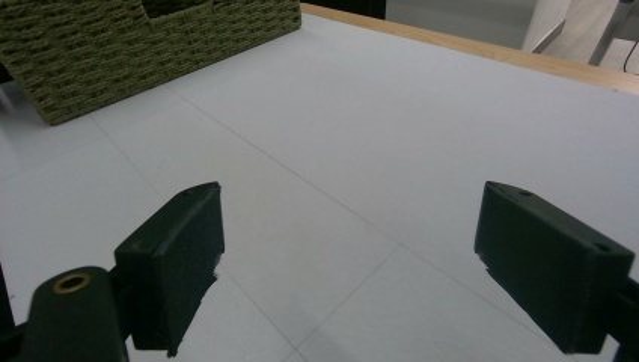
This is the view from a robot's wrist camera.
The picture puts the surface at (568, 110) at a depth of 0.312 m.
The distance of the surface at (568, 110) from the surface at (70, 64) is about 0.508 m.
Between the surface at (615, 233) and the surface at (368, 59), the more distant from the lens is the surface at (368, 59).
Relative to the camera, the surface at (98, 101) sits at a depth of 0.377 m.
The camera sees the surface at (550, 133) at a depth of 0.289 m.
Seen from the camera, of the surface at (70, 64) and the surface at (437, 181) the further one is the surface at (70, 64).
